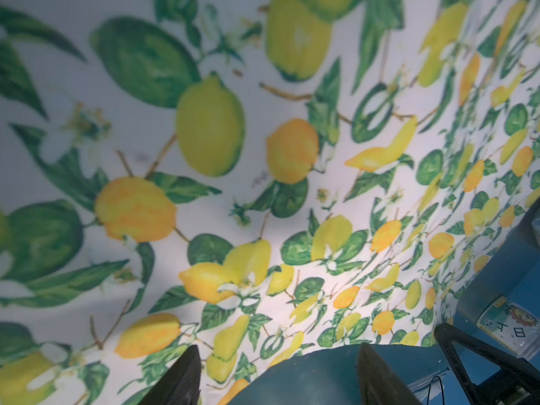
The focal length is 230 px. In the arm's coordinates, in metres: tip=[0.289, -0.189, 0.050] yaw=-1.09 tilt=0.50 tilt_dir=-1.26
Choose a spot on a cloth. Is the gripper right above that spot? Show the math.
Cloth: pixel (250, 179)
Where the gripper would land: (254, 288)
Offset right in the picture ≈ 0.002 m
Offset up in the picture ≈ 0.056 m
Picture right, in the arm's axes = (cos(yaw), sin(yaw)) = (cos(-1.09), sin(-1.09)) = (0.462, -0.887)
Picture up, in the arm's axes = (-sin(yaw), cos(yaw)) = (0.887, 0.462)
Move = offset right * picture right + offset up * picture up = 0.002 * (0.462, -0.887) + 0.056 * (0.887, 0.462) = (0.051, 0.024) m
Target = tip + move = (0.289, -0.189) + (0.051, 0.024) = (0.340, -0.165) m
Distance to move = sqrt(0.051^2 + 0.024^2) = 0.056 m
Lined up (within 0.02 m)? 0.056 >= 0.02, so no
